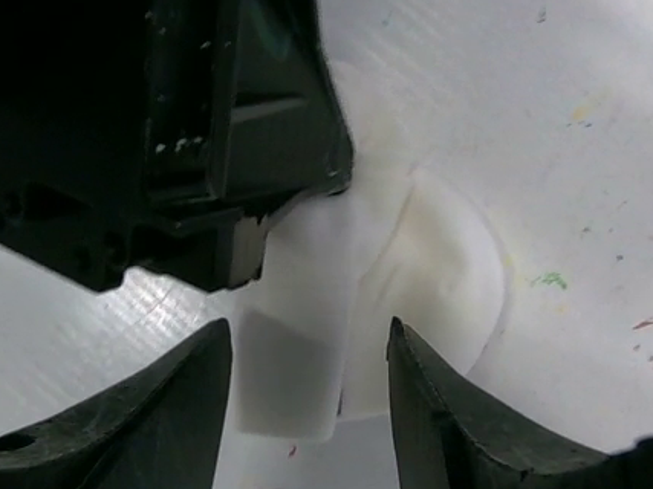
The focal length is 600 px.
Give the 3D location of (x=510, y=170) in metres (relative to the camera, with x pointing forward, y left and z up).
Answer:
(0.181, -0.055, 0.022)

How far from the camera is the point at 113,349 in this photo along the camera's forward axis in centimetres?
18.5

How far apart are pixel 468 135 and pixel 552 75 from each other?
0.031 meters

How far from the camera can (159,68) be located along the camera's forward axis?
6.9cm

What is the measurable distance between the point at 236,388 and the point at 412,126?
0.307ft

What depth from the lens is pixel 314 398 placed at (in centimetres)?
16.7

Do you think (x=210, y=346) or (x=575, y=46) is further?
(x=575, y=46)

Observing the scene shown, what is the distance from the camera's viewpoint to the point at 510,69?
0.182 metres

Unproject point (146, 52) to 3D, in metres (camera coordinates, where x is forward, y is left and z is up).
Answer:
(0.066, 0.020, 0.021)

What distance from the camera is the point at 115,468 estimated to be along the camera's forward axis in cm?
7.1

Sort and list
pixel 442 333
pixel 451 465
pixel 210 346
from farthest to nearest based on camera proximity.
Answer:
pixel 442 333
pixel 210 346
pixel 451 465

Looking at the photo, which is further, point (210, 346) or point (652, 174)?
point (652, 174)

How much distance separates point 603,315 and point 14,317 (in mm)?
181

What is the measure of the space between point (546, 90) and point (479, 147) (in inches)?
1.04

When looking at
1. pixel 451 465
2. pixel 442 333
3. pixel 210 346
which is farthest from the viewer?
pixel 442 333

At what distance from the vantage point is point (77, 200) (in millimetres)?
78

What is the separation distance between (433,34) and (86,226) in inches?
5.37

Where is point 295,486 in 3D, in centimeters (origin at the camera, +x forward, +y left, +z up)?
(18.2, 0.9, -7.4)

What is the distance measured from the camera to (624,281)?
7.07 inches

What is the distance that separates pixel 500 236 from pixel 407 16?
0.237 feet

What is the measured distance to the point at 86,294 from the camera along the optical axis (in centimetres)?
18.6

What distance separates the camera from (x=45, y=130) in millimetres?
74

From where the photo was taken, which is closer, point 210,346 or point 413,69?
point 210,346
